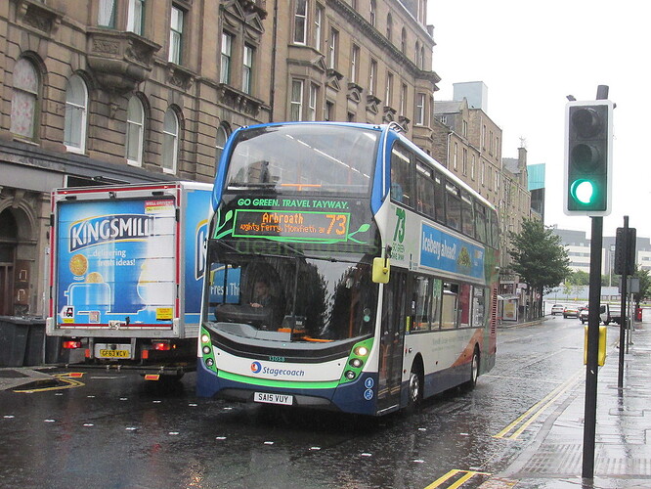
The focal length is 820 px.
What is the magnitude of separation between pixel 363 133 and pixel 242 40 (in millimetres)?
20210

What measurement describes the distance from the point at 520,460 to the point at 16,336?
11.9 metres

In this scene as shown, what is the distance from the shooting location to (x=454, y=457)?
9977 mm

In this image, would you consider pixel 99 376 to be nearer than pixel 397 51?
Yes

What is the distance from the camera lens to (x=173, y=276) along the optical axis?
1317 centimetres

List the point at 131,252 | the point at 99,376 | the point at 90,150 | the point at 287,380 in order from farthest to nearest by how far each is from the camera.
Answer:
1. the point at 90,150
2. the point at 99,376
3. the point at 131,252
4. the point at 287,380

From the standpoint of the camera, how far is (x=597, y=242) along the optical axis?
8.46 metres

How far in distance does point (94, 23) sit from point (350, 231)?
578 inches

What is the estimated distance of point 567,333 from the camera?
163 feet

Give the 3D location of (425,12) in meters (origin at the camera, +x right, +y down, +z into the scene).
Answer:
(6.41, -14.84, 52.53)

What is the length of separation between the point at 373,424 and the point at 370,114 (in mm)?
32377

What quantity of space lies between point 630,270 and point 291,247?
33.9 ft

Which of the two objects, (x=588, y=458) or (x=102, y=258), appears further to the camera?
(x=102, y=258)

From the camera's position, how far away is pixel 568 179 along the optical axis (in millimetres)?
8250

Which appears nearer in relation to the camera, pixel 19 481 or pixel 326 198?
pixel 19 481

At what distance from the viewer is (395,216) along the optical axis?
11.2m

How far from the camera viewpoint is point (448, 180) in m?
14.6

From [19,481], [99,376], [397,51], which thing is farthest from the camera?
[397,51]

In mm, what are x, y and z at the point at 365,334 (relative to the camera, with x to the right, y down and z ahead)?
(516, 1179, 10719)

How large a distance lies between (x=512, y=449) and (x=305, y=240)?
3864 mm

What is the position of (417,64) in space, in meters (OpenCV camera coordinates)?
(5.68, -11.10, 50.56)

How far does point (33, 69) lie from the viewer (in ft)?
68.5
